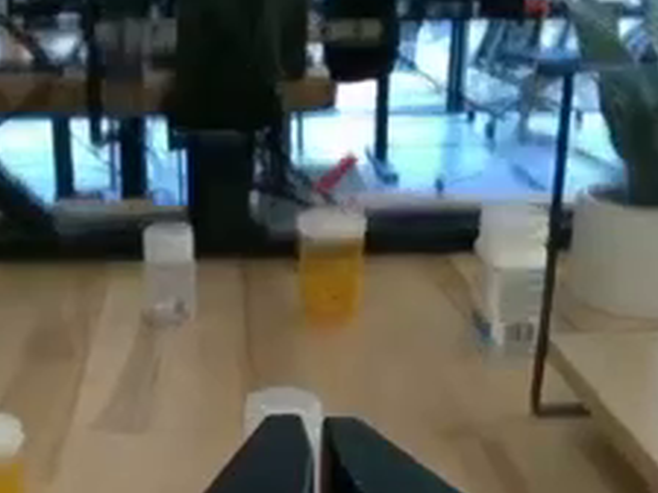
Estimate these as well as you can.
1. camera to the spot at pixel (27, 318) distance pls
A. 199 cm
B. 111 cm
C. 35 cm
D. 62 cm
D
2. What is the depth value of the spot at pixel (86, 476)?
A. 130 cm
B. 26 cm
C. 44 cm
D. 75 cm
C
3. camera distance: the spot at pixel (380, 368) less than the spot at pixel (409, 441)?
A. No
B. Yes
A
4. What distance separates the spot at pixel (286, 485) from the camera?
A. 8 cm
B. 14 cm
A
